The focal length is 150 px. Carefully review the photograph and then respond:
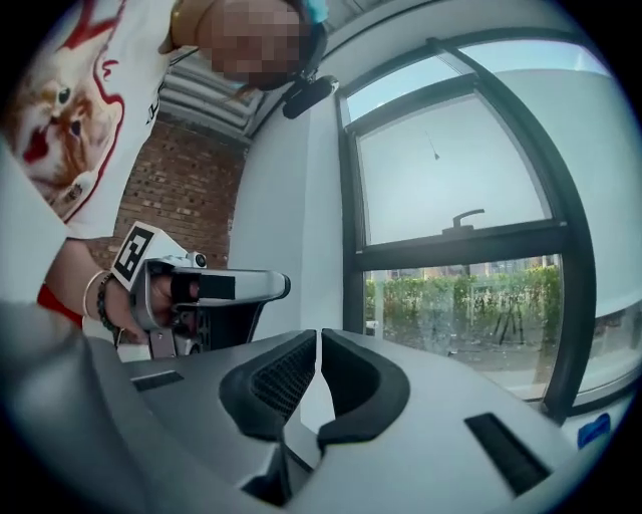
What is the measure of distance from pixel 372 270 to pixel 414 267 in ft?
0.59

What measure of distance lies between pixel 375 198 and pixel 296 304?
2.000ft

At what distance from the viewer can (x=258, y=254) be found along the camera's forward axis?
0.77m

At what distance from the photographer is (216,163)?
1.26 meters

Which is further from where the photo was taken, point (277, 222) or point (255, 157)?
point (255, 157)

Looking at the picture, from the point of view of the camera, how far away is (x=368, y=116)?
73.0 centimetres

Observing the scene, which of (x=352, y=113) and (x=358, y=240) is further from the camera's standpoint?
(x=352, y=113)

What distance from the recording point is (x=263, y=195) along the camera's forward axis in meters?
0.86

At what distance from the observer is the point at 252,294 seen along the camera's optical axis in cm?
12.0

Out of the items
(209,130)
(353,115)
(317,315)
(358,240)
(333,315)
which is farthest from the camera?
(209,130)

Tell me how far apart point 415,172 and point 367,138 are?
426mm

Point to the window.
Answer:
(456, 181)

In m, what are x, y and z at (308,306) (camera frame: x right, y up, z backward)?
(-0.040, -0.192, -0.511)

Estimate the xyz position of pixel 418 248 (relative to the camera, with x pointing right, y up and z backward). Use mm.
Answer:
(378, 14, -518)

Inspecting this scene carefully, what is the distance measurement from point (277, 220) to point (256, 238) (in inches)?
9.24

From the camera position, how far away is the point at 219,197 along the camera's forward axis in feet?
4.21

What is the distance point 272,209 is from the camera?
73.2 centimetres

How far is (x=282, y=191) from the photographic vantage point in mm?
685
